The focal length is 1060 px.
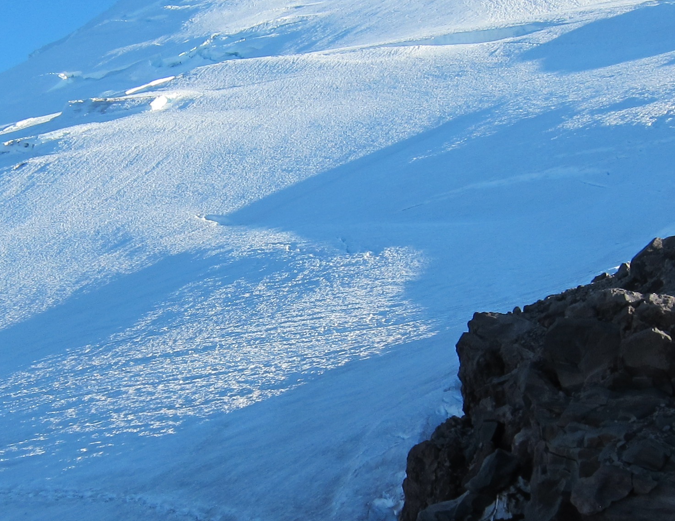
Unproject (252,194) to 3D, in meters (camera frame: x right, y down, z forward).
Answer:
(-2.14, -1.62, 26.03)

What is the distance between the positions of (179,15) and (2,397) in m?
44.4

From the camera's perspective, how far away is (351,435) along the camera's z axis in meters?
13.1

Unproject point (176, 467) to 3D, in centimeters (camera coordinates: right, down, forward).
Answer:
(-216, 277, 1388)

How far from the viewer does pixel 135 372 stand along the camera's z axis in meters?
17.5

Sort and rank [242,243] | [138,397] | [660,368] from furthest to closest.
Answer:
[242,243] > [138,397] > [660,368]

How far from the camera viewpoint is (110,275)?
2277 centimetres

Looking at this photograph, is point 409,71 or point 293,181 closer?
point 293,181

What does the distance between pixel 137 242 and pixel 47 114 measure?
2194 centimetres

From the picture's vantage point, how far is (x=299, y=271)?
20632 mm

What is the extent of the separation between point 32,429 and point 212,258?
7.15 m

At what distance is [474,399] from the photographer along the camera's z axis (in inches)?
410

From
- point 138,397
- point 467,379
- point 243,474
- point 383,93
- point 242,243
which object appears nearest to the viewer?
point 467,379

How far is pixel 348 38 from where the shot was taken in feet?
136

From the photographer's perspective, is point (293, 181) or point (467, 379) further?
point (293, 181)

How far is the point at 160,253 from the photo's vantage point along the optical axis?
2339 centimetres

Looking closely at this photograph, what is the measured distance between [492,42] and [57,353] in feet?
66.1

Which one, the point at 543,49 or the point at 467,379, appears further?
the point at 543,49

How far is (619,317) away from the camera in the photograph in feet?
27.9

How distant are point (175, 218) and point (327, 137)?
17.8 feet

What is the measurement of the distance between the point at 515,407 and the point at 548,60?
23088 mm

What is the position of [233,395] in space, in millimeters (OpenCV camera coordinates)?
(-1587, 2036, 15827)

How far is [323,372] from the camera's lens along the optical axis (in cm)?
1598
